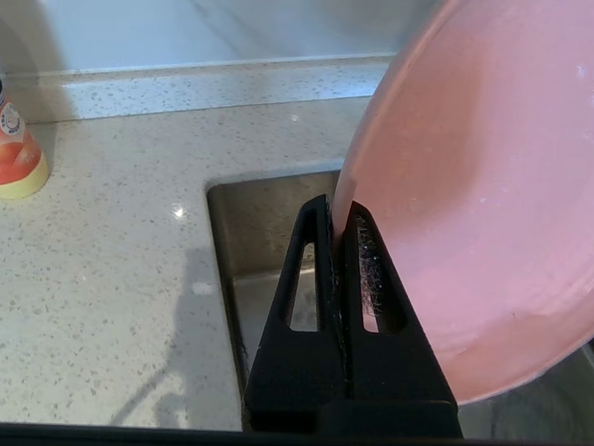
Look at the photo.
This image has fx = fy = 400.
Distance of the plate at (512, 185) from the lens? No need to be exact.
approx. 18 cm

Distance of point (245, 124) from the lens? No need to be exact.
approx. 42 cm

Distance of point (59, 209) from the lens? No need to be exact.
approx. 34 cm

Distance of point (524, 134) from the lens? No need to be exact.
approx. 17 cm

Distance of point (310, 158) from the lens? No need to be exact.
approx. 41 cm

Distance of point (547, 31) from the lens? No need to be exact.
approx. 14 cm

